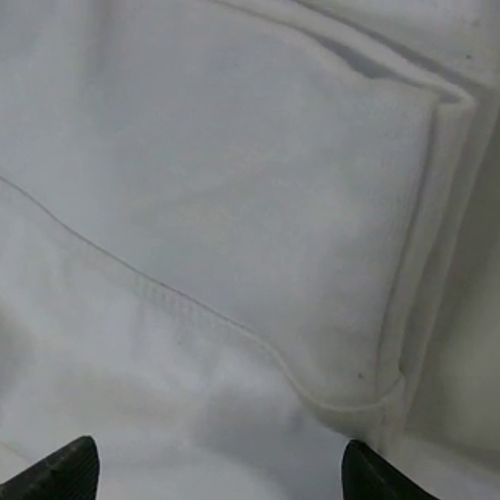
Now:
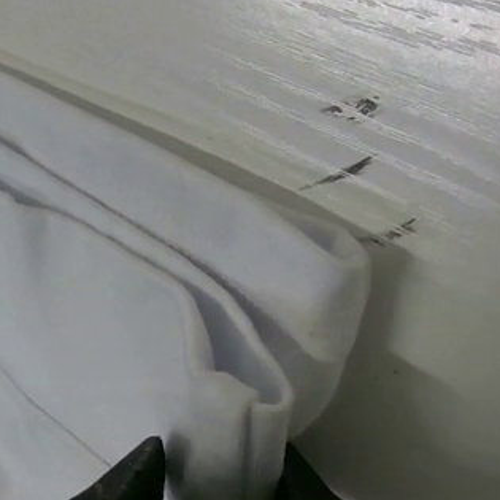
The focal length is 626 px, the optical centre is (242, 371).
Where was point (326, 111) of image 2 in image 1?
out of view
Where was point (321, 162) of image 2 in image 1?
out of view
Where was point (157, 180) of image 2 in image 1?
out of view
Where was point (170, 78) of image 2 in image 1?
out of view
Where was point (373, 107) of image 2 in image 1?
out of view
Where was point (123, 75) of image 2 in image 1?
out of view
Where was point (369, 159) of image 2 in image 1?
out of view
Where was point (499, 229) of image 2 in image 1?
out of view
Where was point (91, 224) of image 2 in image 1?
out of view
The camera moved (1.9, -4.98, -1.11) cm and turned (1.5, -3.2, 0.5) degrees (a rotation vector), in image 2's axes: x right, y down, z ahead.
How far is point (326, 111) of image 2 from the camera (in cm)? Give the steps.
Match in image 1: out of view, so can't triangulate
Depth by eye: about 11.0 cm
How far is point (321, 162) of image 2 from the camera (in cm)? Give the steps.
Match in image 1: out of view, so can't triangulate
Depth by eye: about 11.5 cm
